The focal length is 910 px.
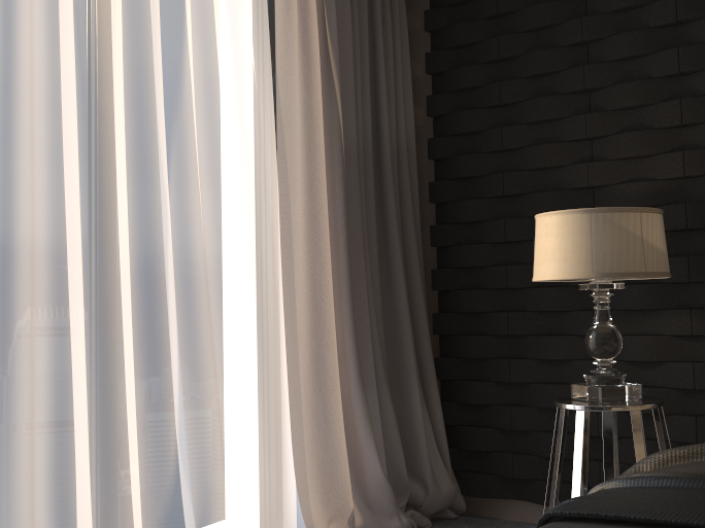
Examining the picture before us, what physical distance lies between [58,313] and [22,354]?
153 mm

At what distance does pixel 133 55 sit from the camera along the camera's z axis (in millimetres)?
2823

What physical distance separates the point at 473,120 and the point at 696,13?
1.05m

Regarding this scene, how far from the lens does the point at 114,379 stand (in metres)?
2.65

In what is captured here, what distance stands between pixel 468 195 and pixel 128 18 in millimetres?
1744

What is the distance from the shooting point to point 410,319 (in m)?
3.98

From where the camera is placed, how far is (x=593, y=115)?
357cm

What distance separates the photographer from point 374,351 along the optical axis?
3.71 metres

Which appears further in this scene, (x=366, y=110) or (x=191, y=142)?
(x=366, y=110)

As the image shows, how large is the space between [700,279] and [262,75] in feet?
5.87

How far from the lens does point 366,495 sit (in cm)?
357

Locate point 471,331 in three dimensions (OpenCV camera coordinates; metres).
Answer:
(0.53, 0.30, 3.99)

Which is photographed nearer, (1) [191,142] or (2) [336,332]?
(1) [191,142]

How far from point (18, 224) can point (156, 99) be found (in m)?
0.63

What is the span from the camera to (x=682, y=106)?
332 cm

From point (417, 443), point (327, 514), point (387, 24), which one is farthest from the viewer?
point (387, 24)

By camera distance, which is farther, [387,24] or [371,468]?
[387,24]

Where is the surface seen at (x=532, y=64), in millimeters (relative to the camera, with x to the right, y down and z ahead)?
(759, -844, 3754)

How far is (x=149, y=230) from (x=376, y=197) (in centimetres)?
136

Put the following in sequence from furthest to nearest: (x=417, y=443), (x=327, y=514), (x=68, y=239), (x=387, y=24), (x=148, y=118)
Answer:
(x=387, y=24) → (x=417, y=443) → (x=327, y=514) → (x=148, y=118) → (x=68, y=239)

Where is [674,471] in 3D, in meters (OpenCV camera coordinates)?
(0.62, 0.40, 1.72)

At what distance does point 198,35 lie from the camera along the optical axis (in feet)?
10.1

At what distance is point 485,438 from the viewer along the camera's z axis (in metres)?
3.89
